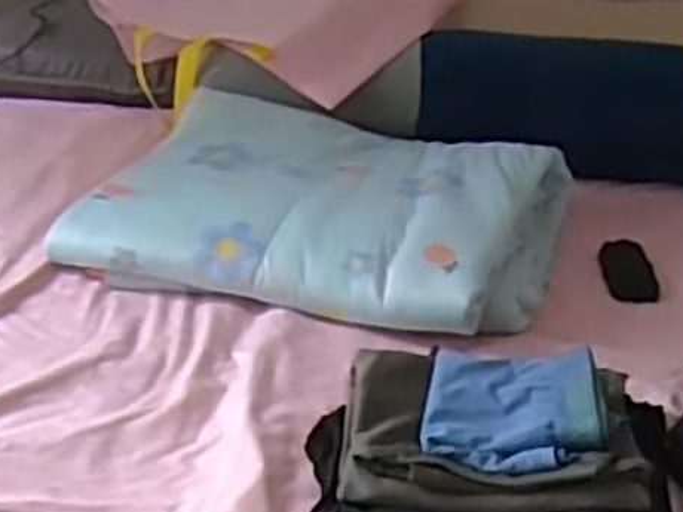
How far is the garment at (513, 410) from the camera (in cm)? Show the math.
Edge pixels: (422, 414), (607, 413)
Real span ≈ 15.4 cm
Apparent span = √((607 − 422)² + (414 − 413)²) = 185 px
Focal length ≈ 1050 px
Distance = focal length × real span ÷ apparent span = 1050 × 15.4 ÷ 185 = 87.4 cm
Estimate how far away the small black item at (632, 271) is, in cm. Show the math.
Edge pixels: (627, 239), (627, 302)
Real span ≈ 7.2 cm
Apparent span = 302 − 239 = 63 px
Distance = focal length × real span ÷ apparent span = 1050 × 7.2 ÷ 63 = 120.0 cm
